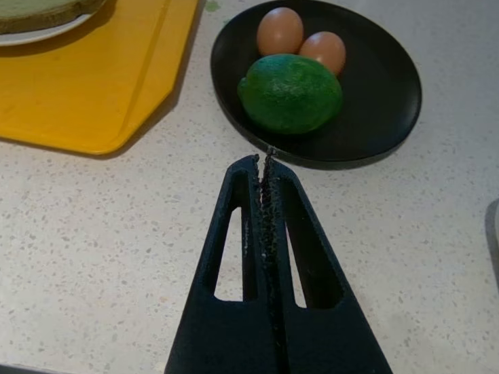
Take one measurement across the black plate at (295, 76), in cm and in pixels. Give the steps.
Actual size ≈ 19.9 cm
Endpoints: (213, 49), (417, 117)
Size in the image = √((417 - 213)² + (117 - 49)²) = 215 px
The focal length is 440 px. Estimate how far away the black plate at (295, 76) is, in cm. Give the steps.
Depth = focal length × actual size / size in the image = 440 × 19.9 / 215 = 40.7 cm
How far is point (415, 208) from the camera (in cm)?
37.5
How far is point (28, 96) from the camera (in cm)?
38.5
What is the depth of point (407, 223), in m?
0.367
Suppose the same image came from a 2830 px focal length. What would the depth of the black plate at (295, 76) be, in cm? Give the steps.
Depth = focal length × actual size / size in the image = 2830 × 19.9 / 215 = 261.9 cm
